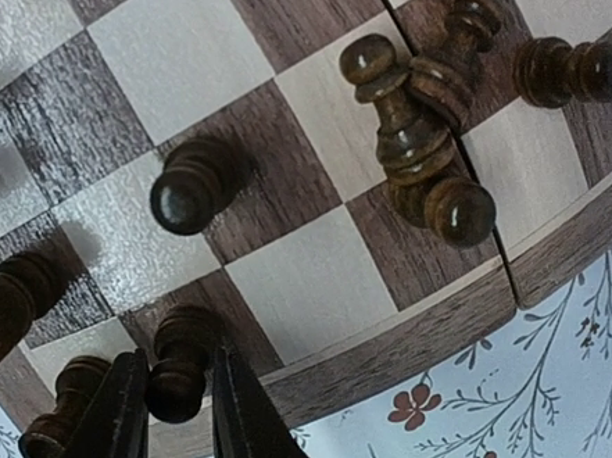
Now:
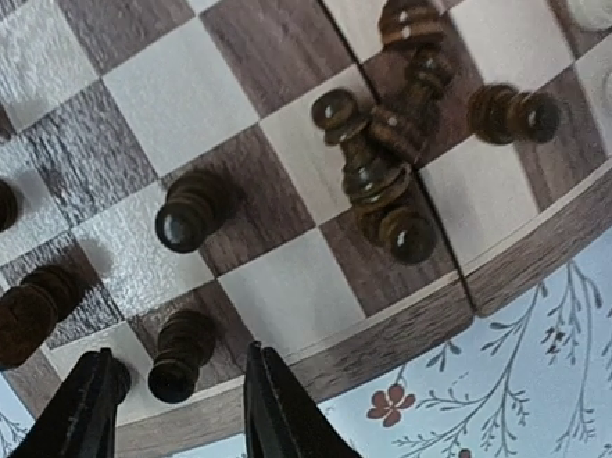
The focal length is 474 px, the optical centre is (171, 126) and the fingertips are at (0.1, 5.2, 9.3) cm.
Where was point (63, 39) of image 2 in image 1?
out of view
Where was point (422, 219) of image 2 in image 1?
[480, 191]
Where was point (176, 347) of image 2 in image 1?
[178, 355]
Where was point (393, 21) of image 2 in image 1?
out of view
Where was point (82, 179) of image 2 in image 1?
[64, 149]
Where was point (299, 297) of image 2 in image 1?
[321, 288]
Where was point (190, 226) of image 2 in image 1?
[194, 201]
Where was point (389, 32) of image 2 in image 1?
out of view
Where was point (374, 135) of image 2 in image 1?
[415, 90]
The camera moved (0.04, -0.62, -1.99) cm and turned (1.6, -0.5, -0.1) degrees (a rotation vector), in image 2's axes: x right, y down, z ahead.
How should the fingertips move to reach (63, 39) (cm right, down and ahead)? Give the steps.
Match in image 1: out of view, so can't triangulate
Depth ≈ 12.4 cm
Right of the camera = (x - centre x) × depth / focal length = (63 - 171) × 12.4 / 474 = -2.8 cm
Down from the camera = (y - centre y) × depth / focal length = (39 - 126) × 12.4 / 474 = -2.3 cm
Offset = (right, down, depth) - fingertips = (-2.8, -2.3, 12.4) - (0.1, 5.2, 9.3) = (-2.9, -7.5, 3.1) cm
If I closed now, would that point be between the fingertips? no
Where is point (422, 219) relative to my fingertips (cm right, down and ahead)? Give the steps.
Match in image 1: (480, 191)
Lens distortion: too large to triangulate
Depth ≈ 8.5 cm
Right of the camera ≈ 5.1 cm
Down from the camera ≈ 1.9 cm
Offset = (right, down, depth) - fingertips = (5.1, 1.9, 8.5) - (0.1, 5.2, 9.3) = (5.0, -3.3, -0.8) cm
If I closed now, would that point be between the fingertips? no
